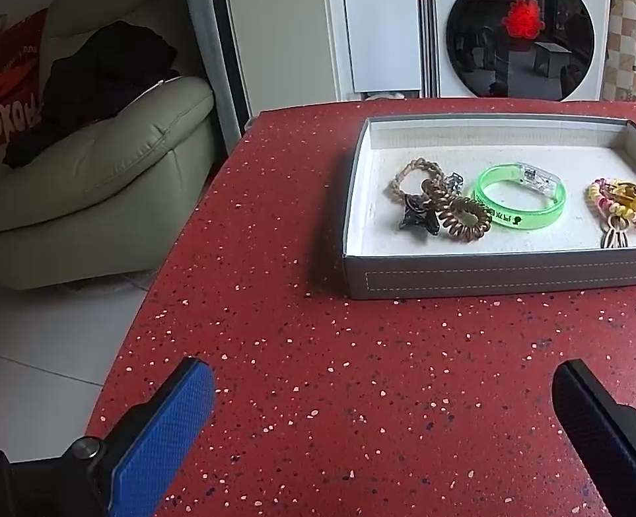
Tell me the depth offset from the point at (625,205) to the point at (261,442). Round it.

Looks like -5 centimeters.

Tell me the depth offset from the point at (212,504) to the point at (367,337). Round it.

Looks like 6 centimeters.

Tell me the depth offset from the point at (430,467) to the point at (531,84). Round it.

Looks like 94 centimeters.

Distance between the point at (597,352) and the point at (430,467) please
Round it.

Roughly 12 centimeters in a straight line.

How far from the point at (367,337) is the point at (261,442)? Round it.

About 9 centimeters.

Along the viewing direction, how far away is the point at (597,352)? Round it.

It's 19 centimeters away.

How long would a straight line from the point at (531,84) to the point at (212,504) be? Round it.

approx 138 centimeters

